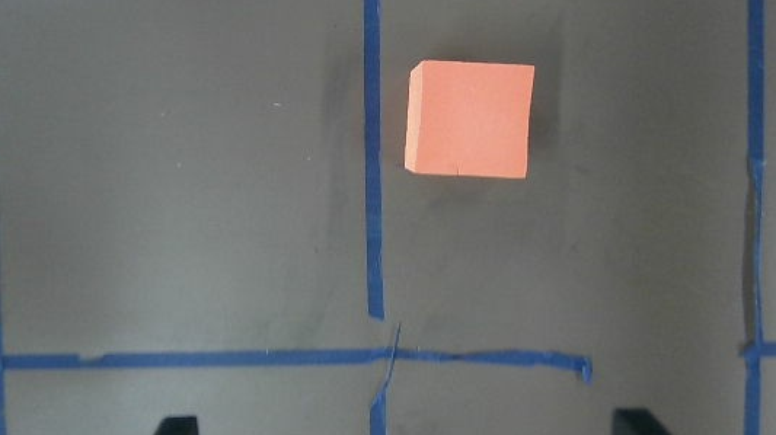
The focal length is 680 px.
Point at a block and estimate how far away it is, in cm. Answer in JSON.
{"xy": [469, 106], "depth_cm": 35.9}
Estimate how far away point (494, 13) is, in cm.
41.3
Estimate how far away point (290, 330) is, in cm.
42.6
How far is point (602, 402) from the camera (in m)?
0.426
